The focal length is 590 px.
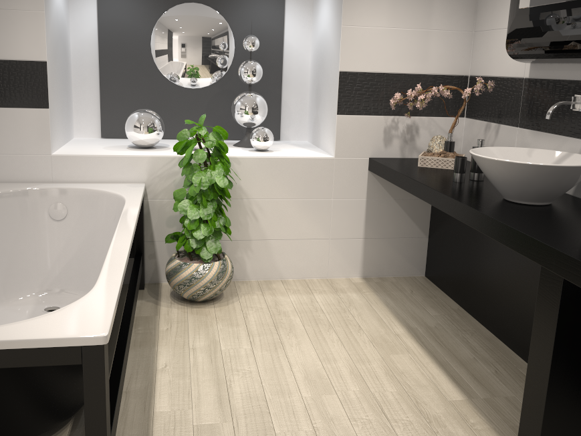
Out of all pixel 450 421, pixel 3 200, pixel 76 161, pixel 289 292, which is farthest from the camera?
pixel 289 292

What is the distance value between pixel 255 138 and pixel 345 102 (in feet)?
2.13

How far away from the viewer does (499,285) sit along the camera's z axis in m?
3.29

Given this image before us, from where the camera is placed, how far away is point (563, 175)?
8.28ft

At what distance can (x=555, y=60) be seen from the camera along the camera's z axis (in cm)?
291

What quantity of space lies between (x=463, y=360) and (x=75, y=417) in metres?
1.86

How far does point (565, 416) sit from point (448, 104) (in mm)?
2329

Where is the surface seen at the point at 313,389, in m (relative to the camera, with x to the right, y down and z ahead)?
(0.11, 0.77, 2.71)

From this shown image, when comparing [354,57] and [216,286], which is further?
[354,57]

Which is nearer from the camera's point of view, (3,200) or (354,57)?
(3,200)

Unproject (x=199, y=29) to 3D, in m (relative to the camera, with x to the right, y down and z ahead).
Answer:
(-0.67, -1.38, 4.28)

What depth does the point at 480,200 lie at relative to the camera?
2752mm

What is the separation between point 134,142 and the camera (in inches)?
154

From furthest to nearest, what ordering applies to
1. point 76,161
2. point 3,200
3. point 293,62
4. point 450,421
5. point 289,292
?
point 293,62 > point 289,292 > point 76,161 > point 3,200 > point 450,421

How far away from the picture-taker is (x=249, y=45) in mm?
4076

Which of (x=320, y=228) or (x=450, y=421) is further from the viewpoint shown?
(x=320, y=228)

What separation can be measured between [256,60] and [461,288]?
7.30ft

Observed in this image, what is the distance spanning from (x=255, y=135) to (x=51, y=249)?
1478 mm

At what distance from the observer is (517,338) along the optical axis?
10.3ft

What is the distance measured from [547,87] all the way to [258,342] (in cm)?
203

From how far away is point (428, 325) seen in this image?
11.3 ft

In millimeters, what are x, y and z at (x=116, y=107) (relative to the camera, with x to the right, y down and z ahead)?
(-1293, -823, 4351)

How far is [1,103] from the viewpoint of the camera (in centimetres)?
344
